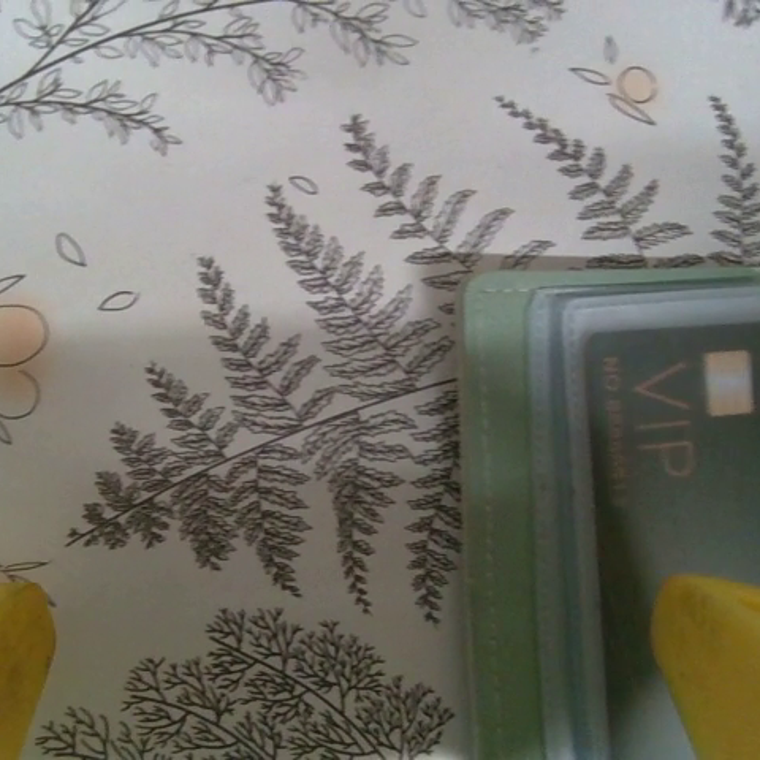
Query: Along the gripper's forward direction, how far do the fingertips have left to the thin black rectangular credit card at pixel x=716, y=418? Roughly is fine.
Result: Roughly 1 inch.
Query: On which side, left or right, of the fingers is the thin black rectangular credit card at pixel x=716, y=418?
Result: The thin black rectangular credit card at pixel x=716, y=418? right.
